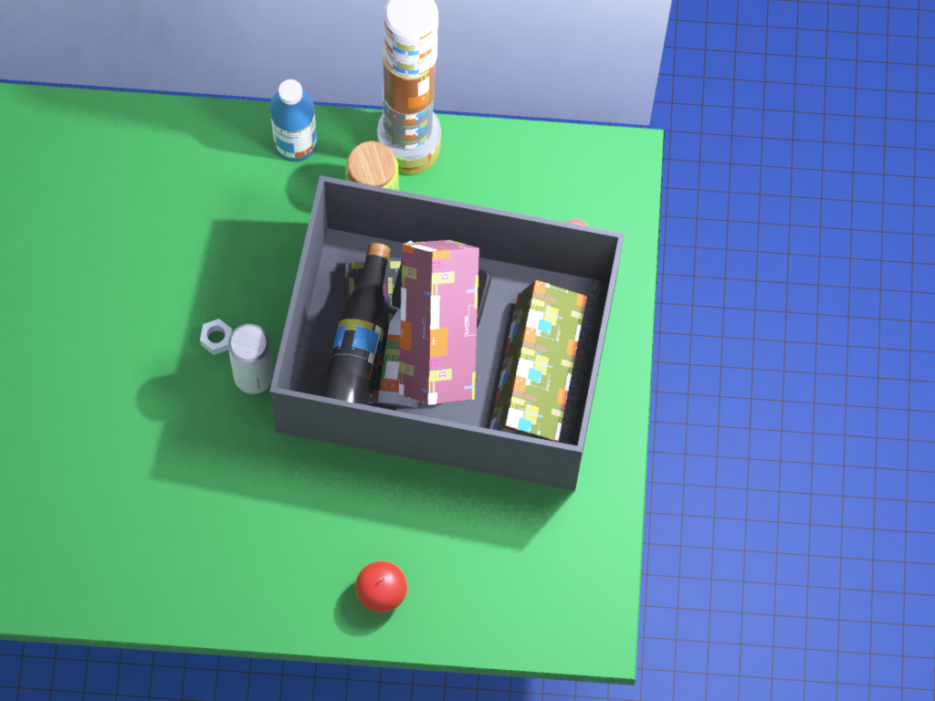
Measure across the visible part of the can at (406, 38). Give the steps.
Actual size: about 6.4 cm
Opposite edges: (384, 38), (436, 38)
Size in pixels = 436 - 384 = 52 px
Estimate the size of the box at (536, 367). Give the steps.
Actual size: about 20.6 cm
Opposite edges: (523, 434), (553, 286)
Size in pixels = sqrt((553 - 523)^2 + (434 - 286)^2) = 151 px
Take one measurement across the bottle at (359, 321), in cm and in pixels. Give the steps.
Actual size: about 5.8 cm
Opposite edges: (340, 317), (384, 327)
Size in pixels = sqrt((384 - 340)^2 + (327 - 317)^2) = 45 px
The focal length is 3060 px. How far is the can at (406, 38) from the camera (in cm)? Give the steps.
Distance from the camera = focal length * actual size / size in pixels = 3060 * 6.4 / 52 = 376.6 cm
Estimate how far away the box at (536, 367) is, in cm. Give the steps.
Distance from the camera = focal length * actual size / size in pixels = 3060 * 20.6 / 151 = 417.5 cm
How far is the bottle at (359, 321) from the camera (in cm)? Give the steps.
Distance from the camera = focal length * actual size / size in pixels = 3060 * 5.8 / 45 = 394.4 cm
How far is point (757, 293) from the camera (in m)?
4.770
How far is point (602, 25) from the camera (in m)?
4.524
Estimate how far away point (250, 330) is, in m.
3.911
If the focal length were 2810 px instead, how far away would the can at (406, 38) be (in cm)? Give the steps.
Distance from the camera = focal length * actual size / size in pixels = 2810 * 6.4 / 52 = 345.8 cm
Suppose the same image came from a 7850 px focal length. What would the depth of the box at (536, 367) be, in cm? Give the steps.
Distance from the camera = focal length * actual size / size in pixels = 7850 * 20.6 / 151 = 1070.9 cm
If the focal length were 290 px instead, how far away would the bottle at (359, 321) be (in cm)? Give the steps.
Distance from the camera = focal length * actual size / size in pixels = 290 * 5.8 / 45 = 37.4 cm
